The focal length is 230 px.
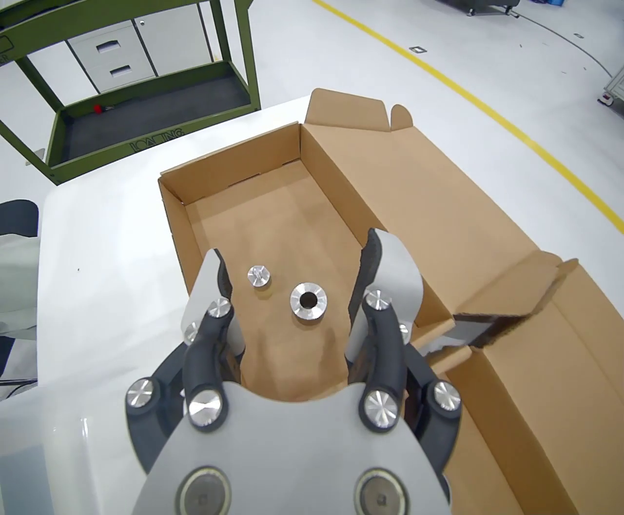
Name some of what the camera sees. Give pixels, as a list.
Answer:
- metal ring (309, 303)

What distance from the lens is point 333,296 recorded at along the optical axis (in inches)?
11.30

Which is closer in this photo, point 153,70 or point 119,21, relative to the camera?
point 119,21

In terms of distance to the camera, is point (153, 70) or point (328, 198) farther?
point (153, 70)

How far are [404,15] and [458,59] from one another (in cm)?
94.3

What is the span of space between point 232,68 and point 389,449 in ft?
3.628

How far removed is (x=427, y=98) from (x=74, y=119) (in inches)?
71.62

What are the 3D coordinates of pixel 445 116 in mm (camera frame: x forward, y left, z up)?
(1363, -859, 795)

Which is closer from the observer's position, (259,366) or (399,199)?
(259,366)

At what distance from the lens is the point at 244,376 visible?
9.95 inches

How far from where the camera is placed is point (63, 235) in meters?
0.350

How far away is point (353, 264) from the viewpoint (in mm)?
304

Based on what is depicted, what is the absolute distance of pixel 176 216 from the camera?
0.301 metres

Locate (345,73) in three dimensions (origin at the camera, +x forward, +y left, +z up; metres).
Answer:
(1.579, -0.283, 1.210)

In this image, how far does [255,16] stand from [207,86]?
2.075 m

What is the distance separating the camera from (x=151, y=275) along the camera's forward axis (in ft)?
1.032

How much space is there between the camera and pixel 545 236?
3.241 ft

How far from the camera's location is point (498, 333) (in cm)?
19.5
